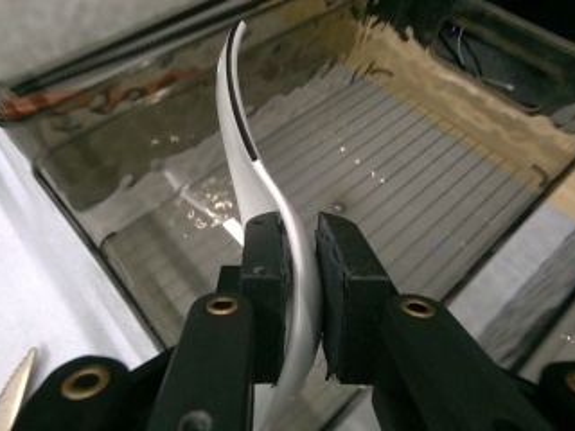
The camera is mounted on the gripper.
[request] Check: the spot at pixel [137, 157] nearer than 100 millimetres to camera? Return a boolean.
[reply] false
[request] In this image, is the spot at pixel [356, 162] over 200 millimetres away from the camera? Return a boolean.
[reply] true
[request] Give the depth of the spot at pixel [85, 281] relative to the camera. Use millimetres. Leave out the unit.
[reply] 208
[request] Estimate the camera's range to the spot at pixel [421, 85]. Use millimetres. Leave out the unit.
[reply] 295
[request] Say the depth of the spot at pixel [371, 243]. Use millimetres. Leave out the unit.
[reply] 231
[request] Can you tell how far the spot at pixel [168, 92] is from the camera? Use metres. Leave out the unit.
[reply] 0.213
